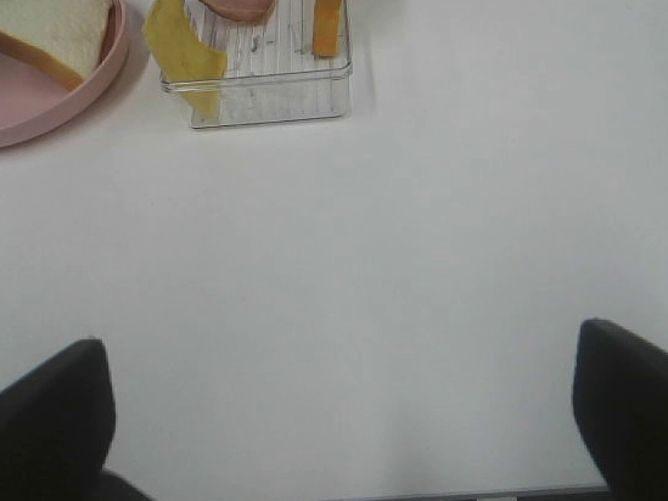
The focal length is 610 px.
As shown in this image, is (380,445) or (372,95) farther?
(372,95)

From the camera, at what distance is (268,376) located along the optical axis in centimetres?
34.1

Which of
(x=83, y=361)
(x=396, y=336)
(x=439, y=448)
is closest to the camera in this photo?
(x=83, y=361)

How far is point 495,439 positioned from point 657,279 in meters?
0.137

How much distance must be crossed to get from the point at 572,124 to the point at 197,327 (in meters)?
0.285

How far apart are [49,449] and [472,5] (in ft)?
1.603

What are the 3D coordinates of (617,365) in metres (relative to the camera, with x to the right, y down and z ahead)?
(0.048, 0.019, 0.105)

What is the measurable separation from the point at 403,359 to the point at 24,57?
35.5cm

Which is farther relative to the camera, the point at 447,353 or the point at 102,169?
the point at 102,169

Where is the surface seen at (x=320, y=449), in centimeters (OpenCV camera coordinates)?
(-0.7, 10.1, 31.9)

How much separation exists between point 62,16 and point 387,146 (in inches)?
11.02

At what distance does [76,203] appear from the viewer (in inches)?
16.33

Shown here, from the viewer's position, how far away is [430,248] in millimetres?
376

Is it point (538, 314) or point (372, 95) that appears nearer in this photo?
point (538, 314)

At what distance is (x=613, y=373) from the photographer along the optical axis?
0.107 meters

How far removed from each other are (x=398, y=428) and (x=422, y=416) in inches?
0.56

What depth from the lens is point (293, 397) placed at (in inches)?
13.14

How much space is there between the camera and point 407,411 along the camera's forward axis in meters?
0.326

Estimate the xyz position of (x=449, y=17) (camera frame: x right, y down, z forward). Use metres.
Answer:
(0.095, -0.191, 0.490)

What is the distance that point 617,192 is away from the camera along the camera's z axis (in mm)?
388

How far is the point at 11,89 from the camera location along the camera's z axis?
18.83 inches

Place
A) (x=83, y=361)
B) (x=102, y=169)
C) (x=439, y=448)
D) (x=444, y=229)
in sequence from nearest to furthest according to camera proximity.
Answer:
(x=83, y=361) → (x=439, y=448) → (x=444, y=229) → (x=102, y=169)

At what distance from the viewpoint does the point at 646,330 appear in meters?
0.339
